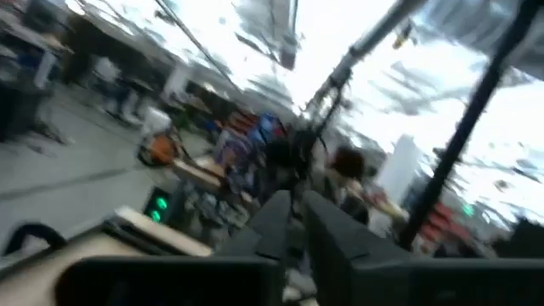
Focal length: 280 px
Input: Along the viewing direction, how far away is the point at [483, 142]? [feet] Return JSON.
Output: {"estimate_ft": 13.0}
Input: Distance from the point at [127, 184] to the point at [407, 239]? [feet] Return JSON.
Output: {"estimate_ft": 10.9}
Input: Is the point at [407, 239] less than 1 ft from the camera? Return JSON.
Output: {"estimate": false}
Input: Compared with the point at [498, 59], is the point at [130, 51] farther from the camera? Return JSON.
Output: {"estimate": true}
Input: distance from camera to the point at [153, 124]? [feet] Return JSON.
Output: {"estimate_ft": 15.9}
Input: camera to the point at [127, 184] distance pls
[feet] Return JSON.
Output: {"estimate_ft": 10.8}
